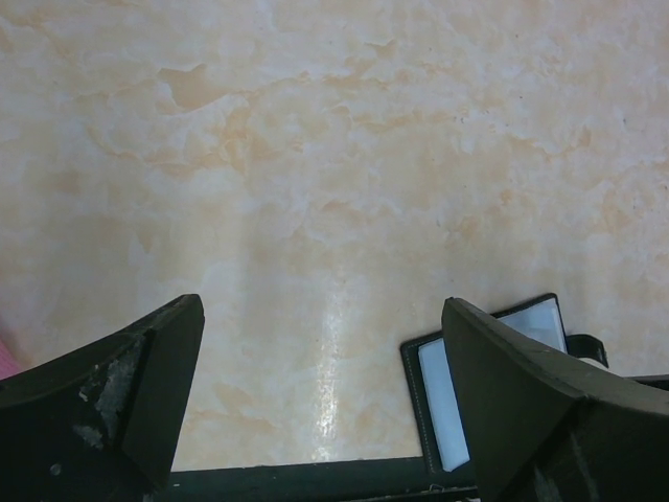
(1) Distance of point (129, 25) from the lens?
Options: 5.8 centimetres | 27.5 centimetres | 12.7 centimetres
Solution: 27.5 centimetres
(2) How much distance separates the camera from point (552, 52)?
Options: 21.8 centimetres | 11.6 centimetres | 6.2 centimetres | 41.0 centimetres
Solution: 41.0 centimetres
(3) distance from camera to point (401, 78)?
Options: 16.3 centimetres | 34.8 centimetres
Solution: 34.8 centimetres
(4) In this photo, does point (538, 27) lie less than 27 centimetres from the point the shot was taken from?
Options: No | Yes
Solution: No
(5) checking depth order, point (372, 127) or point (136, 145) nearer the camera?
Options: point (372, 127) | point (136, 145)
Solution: point (136, 145)
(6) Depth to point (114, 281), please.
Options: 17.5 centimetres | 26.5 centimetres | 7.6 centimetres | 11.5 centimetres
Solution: 26.5 centimetres
